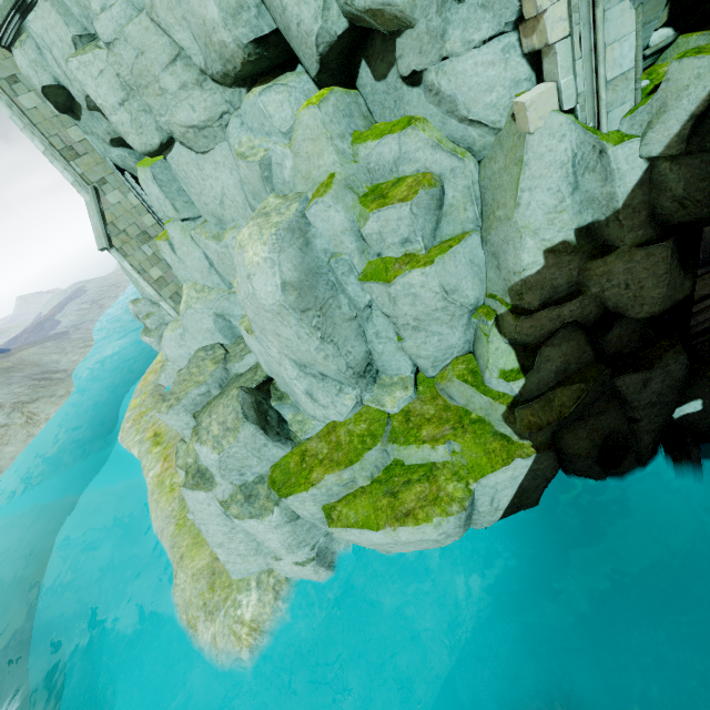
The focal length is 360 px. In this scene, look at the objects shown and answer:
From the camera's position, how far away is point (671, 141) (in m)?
4.86

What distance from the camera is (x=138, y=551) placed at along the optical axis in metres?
15.4

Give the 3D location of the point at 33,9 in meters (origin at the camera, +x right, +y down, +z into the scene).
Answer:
(-8.96, -9.64, 9.91)

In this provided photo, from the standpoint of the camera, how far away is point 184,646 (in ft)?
35.4

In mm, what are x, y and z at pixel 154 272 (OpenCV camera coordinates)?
(-8170, -3372, 14484)

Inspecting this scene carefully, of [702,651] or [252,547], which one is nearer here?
[702,651]

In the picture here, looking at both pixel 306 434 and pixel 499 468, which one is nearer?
pixel 499 468

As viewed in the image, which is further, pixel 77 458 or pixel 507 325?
pixel 77 458

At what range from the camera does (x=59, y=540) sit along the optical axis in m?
19.0

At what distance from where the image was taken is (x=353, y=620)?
31.2 feet

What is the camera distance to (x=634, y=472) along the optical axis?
28.3 feet

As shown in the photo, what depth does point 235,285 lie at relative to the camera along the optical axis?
917cm

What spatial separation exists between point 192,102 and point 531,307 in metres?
9.15

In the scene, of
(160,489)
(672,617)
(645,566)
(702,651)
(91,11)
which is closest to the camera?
(702,651)

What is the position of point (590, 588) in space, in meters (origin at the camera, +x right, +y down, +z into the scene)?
(5.21, 5.16, 7.84)

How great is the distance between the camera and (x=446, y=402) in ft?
29.6

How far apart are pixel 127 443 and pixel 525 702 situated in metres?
21.4

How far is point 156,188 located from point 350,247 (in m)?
7.93

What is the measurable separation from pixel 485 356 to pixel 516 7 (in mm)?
5645

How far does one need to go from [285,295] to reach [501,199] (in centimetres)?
447

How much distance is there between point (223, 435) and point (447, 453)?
5.55 m

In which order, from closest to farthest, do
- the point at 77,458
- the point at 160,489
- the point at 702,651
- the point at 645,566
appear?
1. the point at 702,651
2. the point at 645,566
3. the point at 160,489
4. the point at 77,458

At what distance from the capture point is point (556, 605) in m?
7.90
